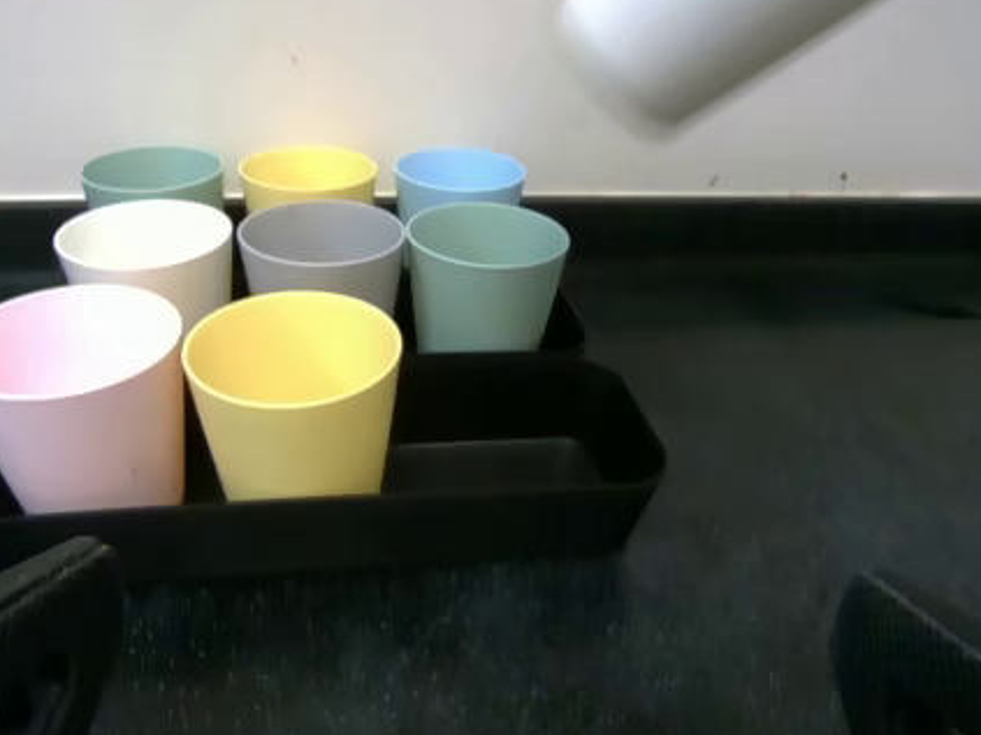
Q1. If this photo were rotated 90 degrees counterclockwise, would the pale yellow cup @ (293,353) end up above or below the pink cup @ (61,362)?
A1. above

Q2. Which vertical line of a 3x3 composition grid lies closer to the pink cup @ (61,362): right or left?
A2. left

